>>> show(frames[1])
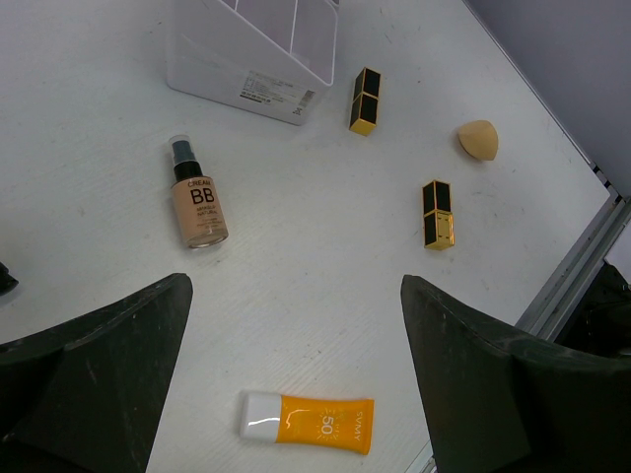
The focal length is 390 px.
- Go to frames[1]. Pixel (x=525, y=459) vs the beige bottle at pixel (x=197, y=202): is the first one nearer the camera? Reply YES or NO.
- YES
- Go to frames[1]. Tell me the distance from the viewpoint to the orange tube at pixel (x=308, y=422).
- 30.9 cm
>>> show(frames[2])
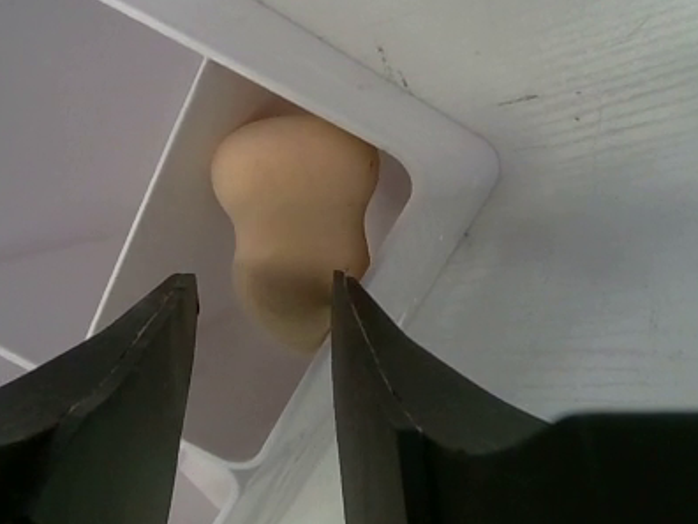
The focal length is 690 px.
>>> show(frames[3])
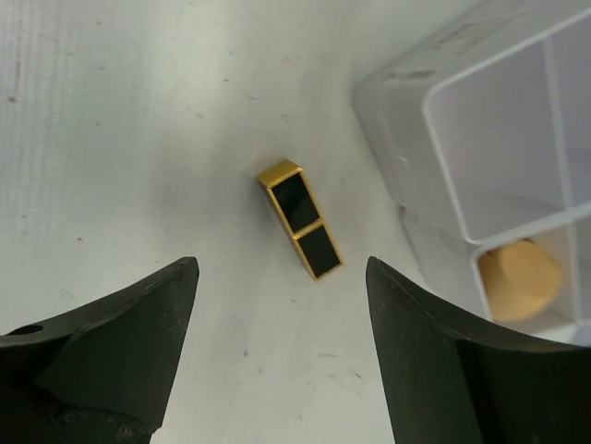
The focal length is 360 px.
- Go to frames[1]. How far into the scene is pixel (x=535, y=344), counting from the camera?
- 8.0 cm
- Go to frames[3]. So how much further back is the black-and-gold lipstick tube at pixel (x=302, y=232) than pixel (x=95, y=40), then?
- 4.3 cm
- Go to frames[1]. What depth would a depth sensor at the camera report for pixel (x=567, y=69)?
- 58.7 cm
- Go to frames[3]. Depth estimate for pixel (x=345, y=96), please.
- 20.8 cm
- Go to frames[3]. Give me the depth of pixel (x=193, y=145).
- 19.1 cm
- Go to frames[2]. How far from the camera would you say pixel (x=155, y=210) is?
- 15.4 cm
